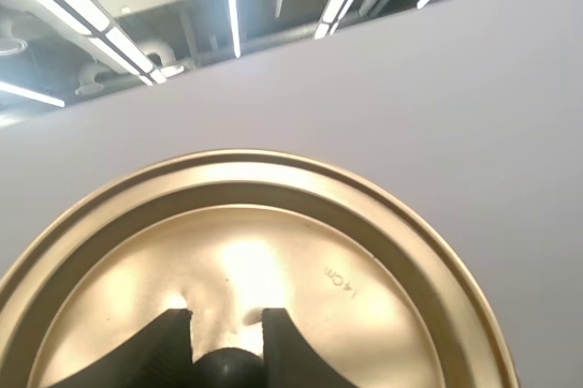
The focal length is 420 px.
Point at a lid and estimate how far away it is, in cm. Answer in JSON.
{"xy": [229, 234], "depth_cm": 15.0}
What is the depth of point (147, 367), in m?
0.090
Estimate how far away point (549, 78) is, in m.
0.439
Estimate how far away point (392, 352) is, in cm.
13.4
